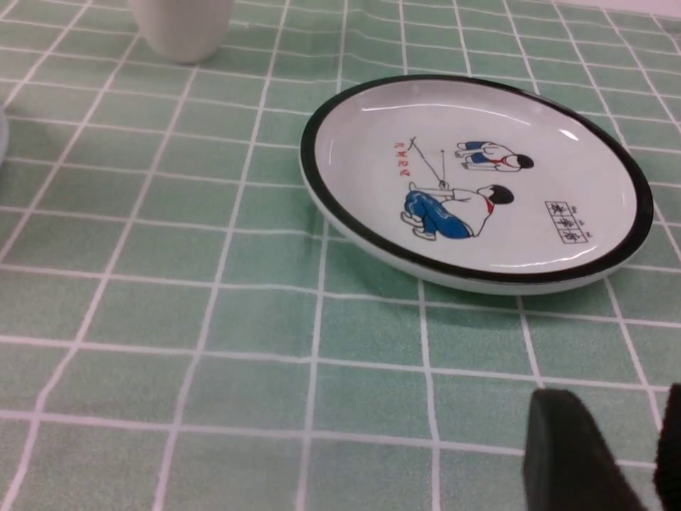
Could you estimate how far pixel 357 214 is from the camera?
33.3cm

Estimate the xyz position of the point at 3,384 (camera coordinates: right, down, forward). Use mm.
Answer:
(-127, 49, 253)

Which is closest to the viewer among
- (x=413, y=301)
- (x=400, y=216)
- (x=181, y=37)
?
(x=413, y=301)

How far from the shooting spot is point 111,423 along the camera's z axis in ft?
0.80

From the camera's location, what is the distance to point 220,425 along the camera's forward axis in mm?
246

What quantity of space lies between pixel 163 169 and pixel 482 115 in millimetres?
200

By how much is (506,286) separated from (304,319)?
0.09 meters

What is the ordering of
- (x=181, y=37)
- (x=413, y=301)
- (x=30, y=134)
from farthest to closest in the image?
(x=181, y=37)
(x=30, y=134)
(x=413, y=301)

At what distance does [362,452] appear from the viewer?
0.792 feet

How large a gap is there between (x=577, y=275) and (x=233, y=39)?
31.5 centimetres

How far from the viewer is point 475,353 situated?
28.2 centimetres

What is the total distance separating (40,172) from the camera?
349 millimetres

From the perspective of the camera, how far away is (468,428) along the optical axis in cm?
25.3

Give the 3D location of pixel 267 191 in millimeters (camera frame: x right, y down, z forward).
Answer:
(-40, -35, 353)

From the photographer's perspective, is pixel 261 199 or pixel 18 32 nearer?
pixel 261 199

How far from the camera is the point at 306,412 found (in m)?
0.25

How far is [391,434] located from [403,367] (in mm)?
34

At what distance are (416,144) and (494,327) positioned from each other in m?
0.14

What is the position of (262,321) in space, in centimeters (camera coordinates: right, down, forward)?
(-3.4, 2.9, 28.6)

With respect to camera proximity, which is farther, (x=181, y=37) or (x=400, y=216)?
(x=181, y=37)

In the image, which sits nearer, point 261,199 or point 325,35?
point 261,199

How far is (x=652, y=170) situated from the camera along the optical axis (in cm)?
40.4
